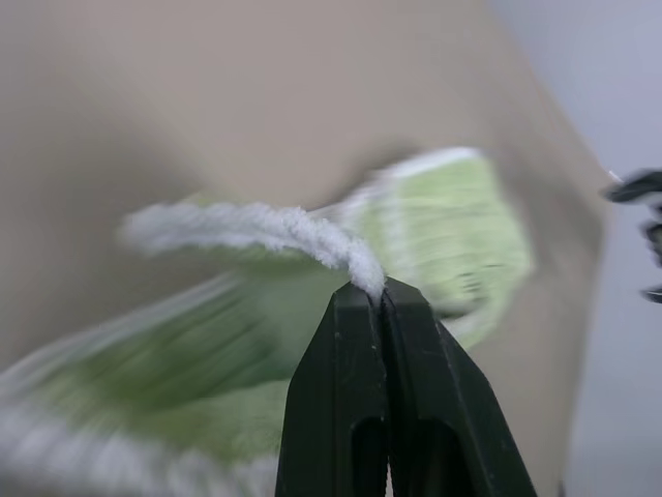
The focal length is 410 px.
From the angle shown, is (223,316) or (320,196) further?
(320,196)

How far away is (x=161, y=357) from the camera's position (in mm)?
136

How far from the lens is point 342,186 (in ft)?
0.81

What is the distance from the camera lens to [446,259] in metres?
0.23

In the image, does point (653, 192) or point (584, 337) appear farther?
point (584, 337)

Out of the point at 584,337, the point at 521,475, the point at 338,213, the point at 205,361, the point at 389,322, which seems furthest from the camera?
the point at 584,337

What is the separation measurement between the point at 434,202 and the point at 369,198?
0.145 ft

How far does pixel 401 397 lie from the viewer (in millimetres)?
63

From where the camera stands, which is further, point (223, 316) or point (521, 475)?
point (223, 316)

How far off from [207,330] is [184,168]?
8.3 cm

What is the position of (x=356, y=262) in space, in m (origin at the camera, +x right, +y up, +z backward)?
(0.006, -0.003, -0.091)

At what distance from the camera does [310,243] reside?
0.09 metres

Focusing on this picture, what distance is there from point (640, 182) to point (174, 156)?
0.30m

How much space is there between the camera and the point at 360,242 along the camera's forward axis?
0.09m

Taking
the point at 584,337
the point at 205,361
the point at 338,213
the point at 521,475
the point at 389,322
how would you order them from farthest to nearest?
the point at 584,337
the point at 338,213
the point at 205,361
the point at 389,322
the point at 521,475

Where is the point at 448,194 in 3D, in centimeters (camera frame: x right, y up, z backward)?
(8.1, 3.9, -28.0)

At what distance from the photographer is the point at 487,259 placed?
25.5 centimetres

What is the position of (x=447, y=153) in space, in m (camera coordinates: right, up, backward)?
(0.083, 0.068, -0.288)

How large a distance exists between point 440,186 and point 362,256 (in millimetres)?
203

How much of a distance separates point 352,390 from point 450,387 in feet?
0.05

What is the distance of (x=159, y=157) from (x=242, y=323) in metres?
0.09

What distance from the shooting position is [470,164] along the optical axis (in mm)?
297

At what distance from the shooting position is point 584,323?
0.38m
